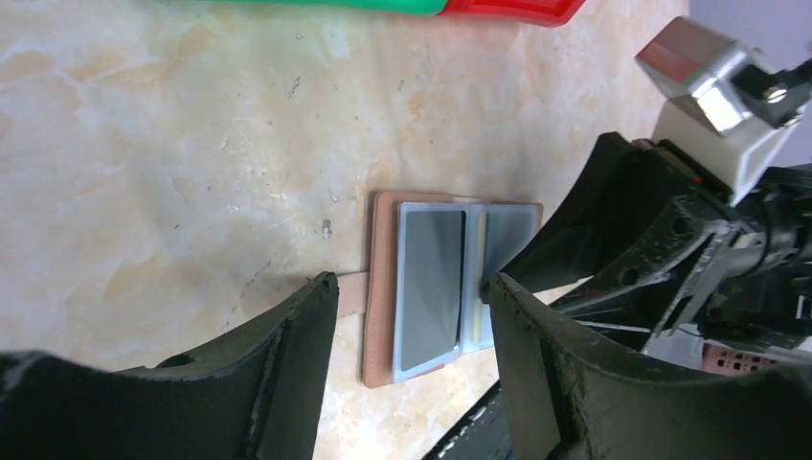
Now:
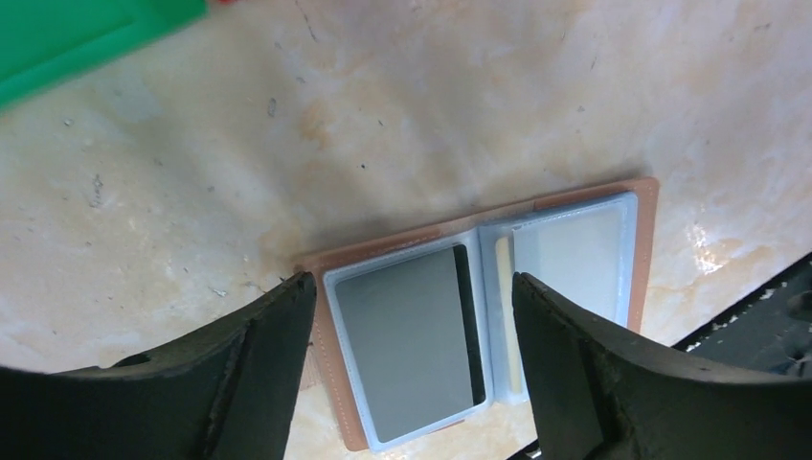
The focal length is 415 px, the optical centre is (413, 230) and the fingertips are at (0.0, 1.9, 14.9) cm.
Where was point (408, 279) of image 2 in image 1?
[439, 225]
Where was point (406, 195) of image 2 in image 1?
[446, 170]
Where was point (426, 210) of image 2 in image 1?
[453, 183]
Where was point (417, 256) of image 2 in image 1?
[447, 210]
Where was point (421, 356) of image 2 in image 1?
[436, 292]
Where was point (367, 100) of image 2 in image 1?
[442, 103]
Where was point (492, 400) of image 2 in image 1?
[460, 349]
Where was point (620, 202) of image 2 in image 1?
[532, 210]
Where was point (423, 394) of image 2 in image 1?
[433, 327]
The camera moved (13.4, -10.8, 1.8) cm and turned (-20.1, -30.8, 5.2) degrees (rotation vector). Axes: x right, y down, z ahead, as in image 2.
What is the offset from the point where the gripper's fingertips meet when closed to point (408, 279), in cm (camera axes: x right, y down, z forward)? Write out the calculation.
In image 1: (439, 225)
Lens distortion: small
Without the rotation = (439, 225) rotated by (20.1, 30.8, -5.2) degrees = (704, 34)
Parallax in x = 704 − 408 = 296 px
Pixels from centre = 704 − 413 = 291 px
Depth = (focal length × move right − pixels from centre × move ahead) / parallax = (415 × 13.4 − 291 × 1.8) / 296 = (5561 − 523.8) / 296 = 5037.2 / 296 = 17.0 cm
Right of the camera = (x − centre x) × depth / focal length = (408 − 413) × 17.0 / 415 = -0.2 cm
Down from the camera = (y − centre y) × depth / focal length = (279 − 230) × 17.0 / 415 = 2.0 cm
Offset = (right, down, depth) − fingertips = (-0.2, 2.0, 17.0) − (0.0, 1.9, 14.9) = (-0.2, 0.1, 2.1) cm
Between the fingers? maybe
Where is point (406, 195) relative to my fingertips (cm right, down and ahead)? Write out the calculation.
In image 1: (446, 170)
Lens distortion: small
Without the rotation = (446, 170) rotated by (20.1, 30.8, -5.2) degrees = (719, -51)
Parallax in x = 719 − 406 = 313 px
Pixels from centre = 719 − 413 = 306 px
Depth = (focal length × move right − pixels from centre × move ahead) / parallax = (415 × 13.4 − 306 × 1.8) / 313 = (5561 − 550.8) / 313 = 5010.2 / 313 = 16.0 cm
Right of the camera = (x − centre x) × depth / focal length = (406 − 413) × 16.0 / 415 = -0.3 cm
Down from the camera = (y − centre y) × depth / focal length = (195 − 230) × 16.0 / 415 = -1.3 cm
Offset = (right, down, depth) − fingertips = (-0.3, -1.3, 16.0) − (0.0, 1.9, 14.9) = (-0.3, -3.2, 1.1) cm
Between the fingers? no
